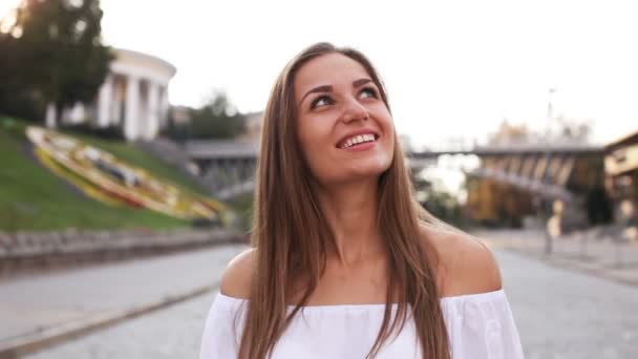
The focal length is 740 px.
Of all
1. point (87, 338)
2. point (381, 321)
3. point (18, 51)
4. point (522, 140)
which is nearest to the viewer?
point (381, 321)

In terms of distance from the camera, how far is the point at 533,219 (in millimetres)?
61812

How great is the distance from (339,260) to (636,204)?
42.2 m

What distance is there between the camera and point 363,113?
208cm

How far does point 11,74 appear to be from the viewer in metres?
27.3

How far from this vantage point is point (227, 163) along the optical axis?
60469 millimetres

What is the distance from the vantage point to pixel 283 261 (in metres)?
2.16

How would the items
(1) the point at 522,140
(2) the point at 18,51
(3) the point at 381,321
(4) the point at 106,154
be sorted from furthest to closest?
1. (1) the point at 522,140
2. (4) the point at 106,154
3. (2) the point at 18,51
4. (3) the point at 381,321

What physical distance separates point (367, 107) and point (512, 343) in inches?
30.1

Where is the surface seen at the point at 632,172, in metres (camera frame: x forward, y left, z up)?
(44.28, -18.62, 0.41)

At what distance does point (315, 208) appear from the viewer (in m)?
2.23

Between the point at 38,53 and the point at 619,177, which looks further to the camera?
the point at 619,177

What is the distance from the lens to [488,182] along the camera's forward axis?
2881 inches

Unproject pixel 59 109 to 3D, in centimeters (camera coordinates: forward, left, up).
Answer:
(4950, 1726, 464)

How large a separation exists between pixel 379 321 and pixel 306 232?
1.22ft

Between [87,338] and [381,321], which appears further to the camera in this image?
[87,338]

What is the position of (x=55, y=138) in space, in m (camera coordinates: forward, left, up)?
(43.69, 15.48, 2.43)

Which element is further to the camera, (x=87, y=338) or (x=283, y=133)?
(x=87, y=338)

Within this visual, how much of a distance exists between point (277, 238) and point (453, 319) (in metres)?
0.57

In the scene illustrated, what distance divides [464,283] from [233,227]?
1535 inches

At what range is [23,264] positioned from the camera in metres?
15.3

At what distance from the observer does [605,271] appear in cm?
1889

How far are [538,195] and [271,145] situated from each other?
48974 mm
